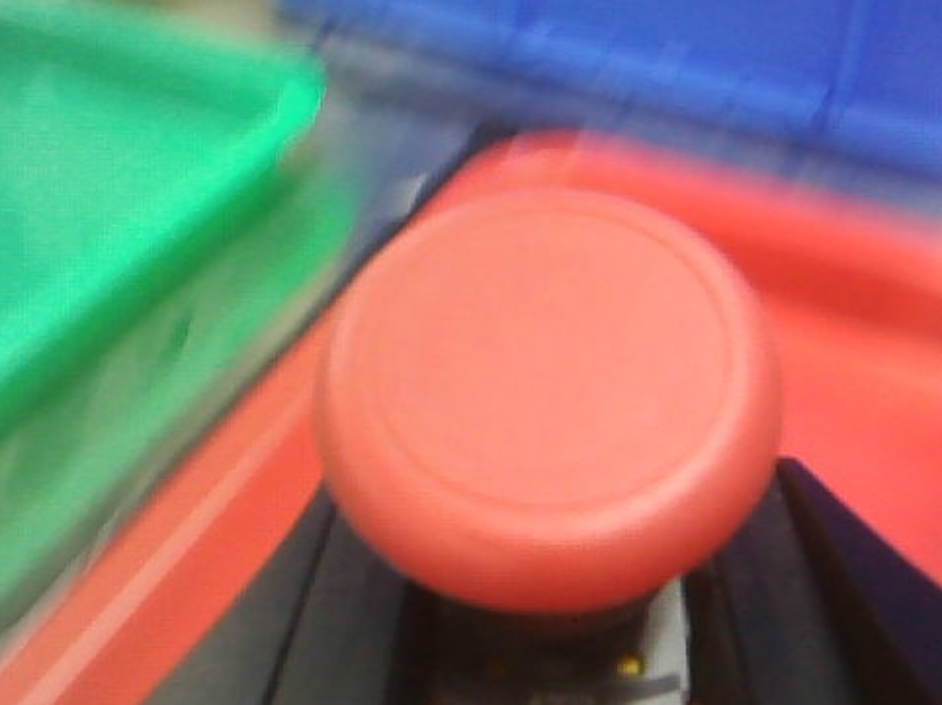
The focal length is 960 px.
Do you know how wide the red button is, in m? 0.037
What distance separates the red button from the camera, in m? 0.075
